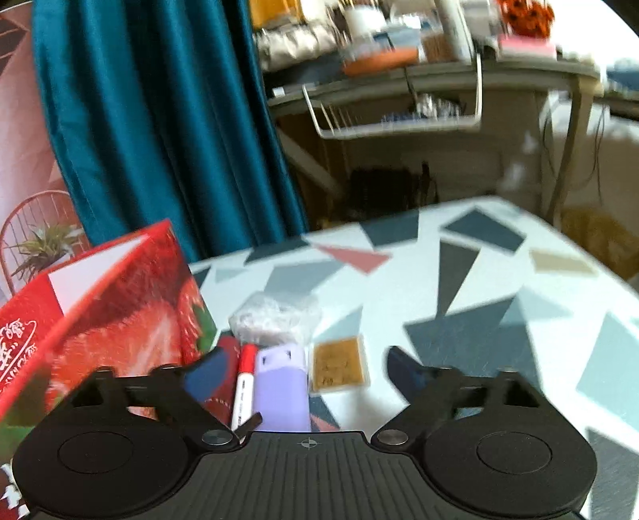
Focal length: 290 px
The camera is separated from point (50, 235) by 76.8 cm.
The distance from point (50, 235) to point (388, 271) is 110.0 cm.
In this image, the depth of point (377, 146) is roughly 104.7 cm.
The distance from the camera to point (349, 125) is 57.9 cm.
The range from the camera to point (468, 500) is 3.5 cm.
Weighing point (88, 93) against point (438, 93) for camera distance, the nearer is point (88, 93).
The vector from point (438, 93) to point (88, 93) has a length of 67.2 cm.
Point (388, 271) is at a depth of 34.1 cm.
